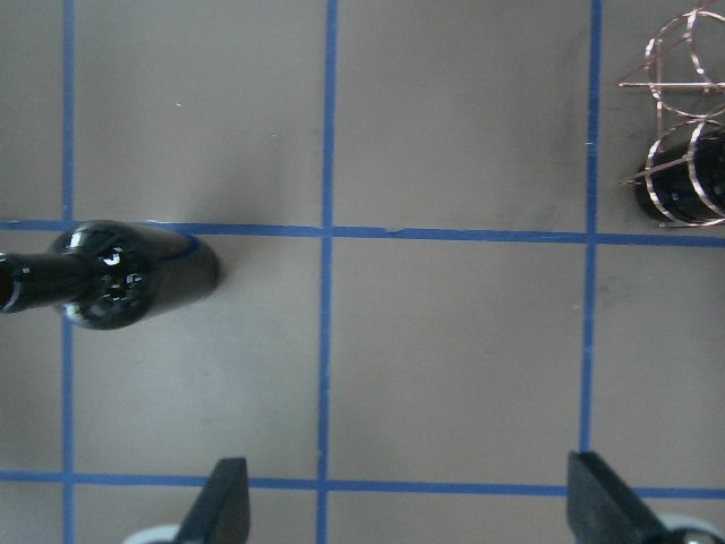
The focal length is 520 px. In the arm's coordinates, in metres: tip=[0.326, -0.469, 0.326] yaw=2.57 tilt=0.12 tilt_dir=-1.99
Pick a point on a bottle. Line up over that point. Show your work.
Bottle: at (109, 274)
Spot straight below the gripper: (385, 342)
Offset right in the image ≈ -0.169 m
Offset up in the image ≈ 0.063 m
Image right, in the arm's axes = (cos(yaw), sin(yaw)) = (cos(2.57), sin(2.57)) = (-0.841, 0.541)
Image up, in the arm's axes = (-sin(yaw), cos(yaw)) = (-0.541, -0.841)
Move = offset right · image right + offset up · image up = -0.169 · (-0.841, 0.541) + 0.063 · (-0.541, -0.841) = (0.108, -0.144) m
New position = tip + move = (0.326, -0.469) + (0.108, -0.144) = (0.434, -0.613) m
Distance to move = √(0.108² + (-0.144)²) = 0.180 m
Already lined up (within 0.02 m)? 0.180 ≥ 0.02, so no
